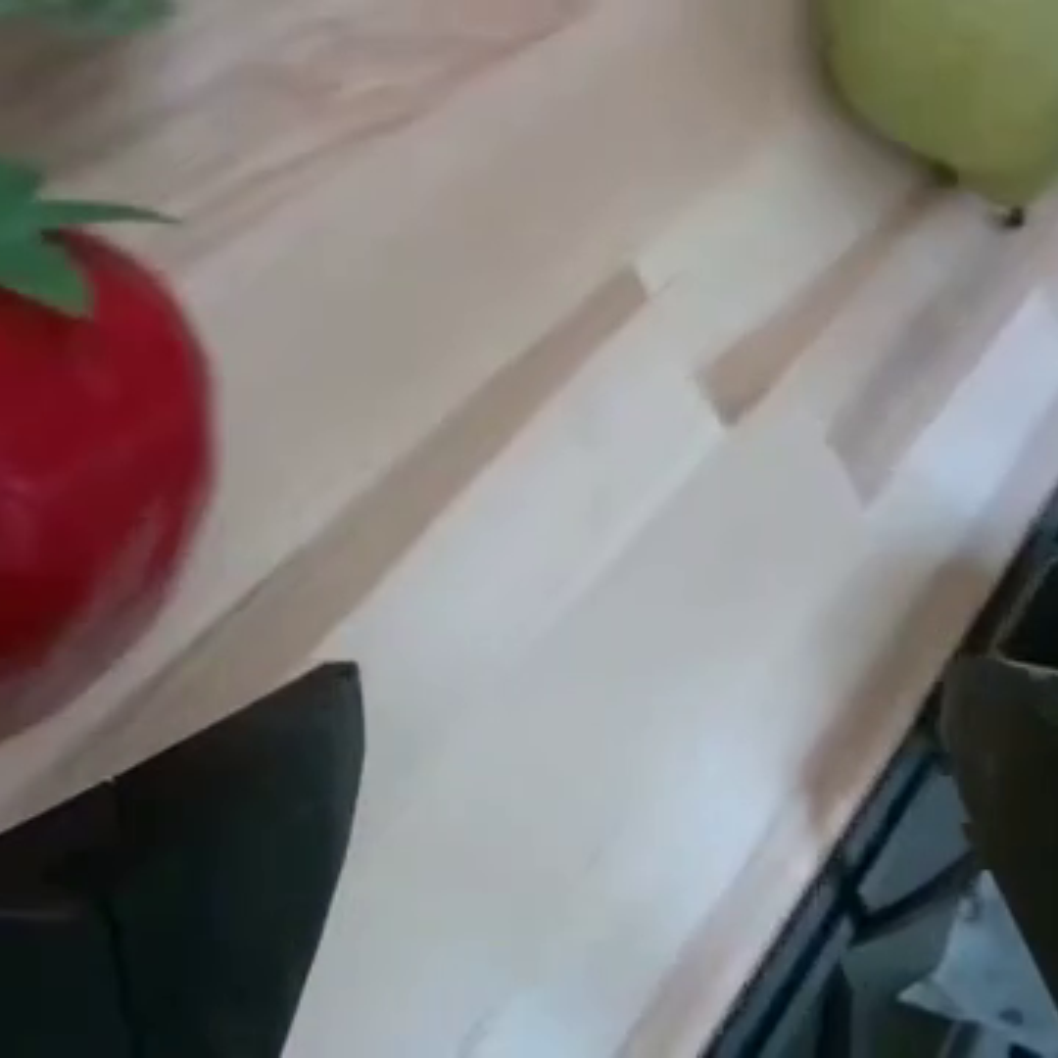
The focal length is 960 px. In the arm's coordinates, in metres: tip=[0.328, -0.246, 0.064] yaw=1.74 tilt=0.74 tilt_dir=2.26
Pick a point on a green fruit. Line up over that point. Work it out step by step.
Green fruit: at (985, 77)
Where the gripper would land: (372, 650)
Error right in the picture: about 0.132 m
Error up in the picture: about 0.124 m
Picture right, in the arm's axes = (cos(yaw), sin(yaw)) = (cos(1.74), sin(1.74)) = (-0.168, 0.986)
Picture up, in the arm's axes = (-sin(yaw), cos(yaw)) = (-0.986, -0.168)
Move = error right * picture right + error up * picture up = 0.132 * (-0.168, 0.986) + 0.124 * (-0.986, -0.168) = (-0.144, 0.109) m
New position = tip + move = (0.328, -0.246) + (-0.144, 0.109) = (0.184, -0.137) m
Length of the move = sqrt((-0.144)^2 + 0.109^2) = 0.181 m
Lined up before the move (within 0.02 m)? 0.181 >= 0.02, so no
